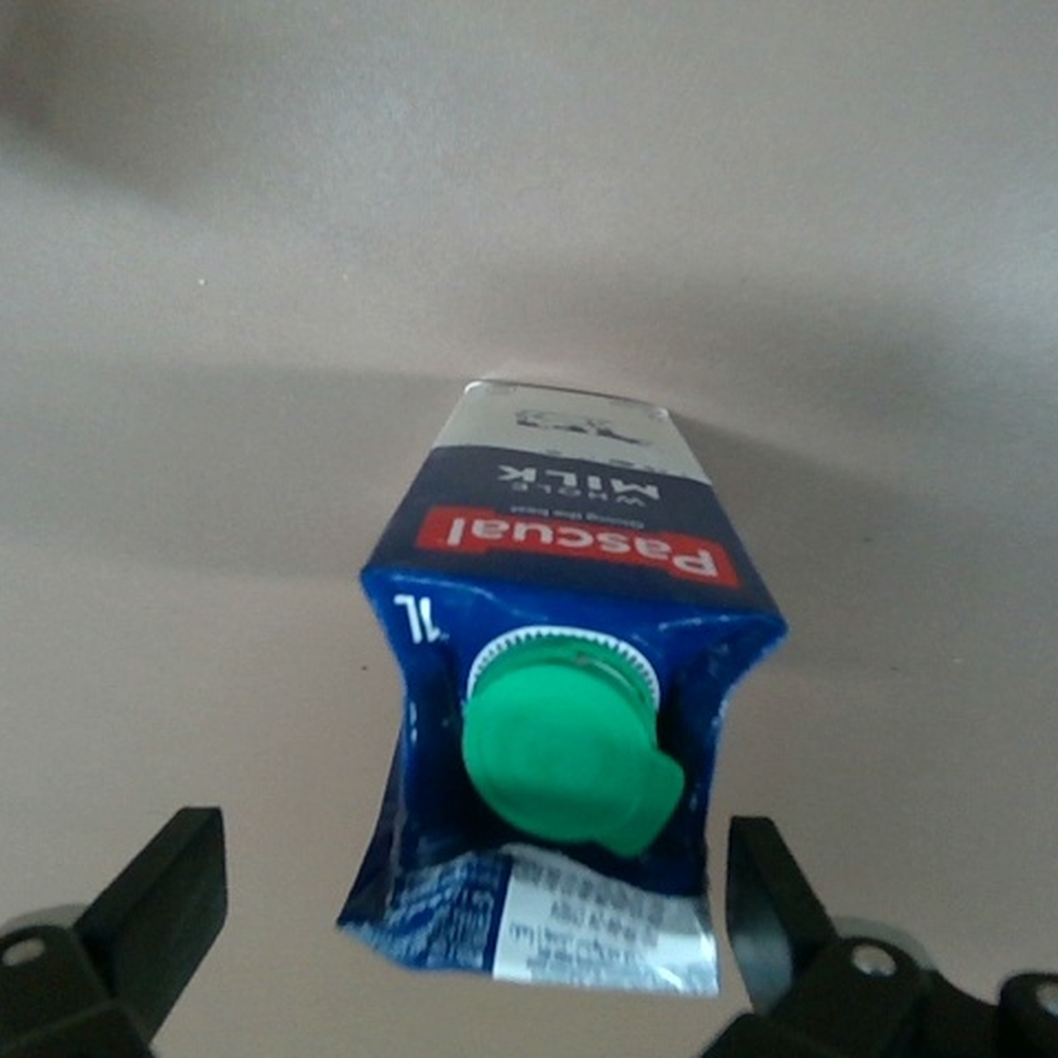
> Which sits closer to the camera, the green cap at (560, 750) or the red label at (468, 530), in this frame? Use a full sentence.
Of the green cap at (560, 750) and the red label at (468, 530), the one in front from the camera's view is the green cap.
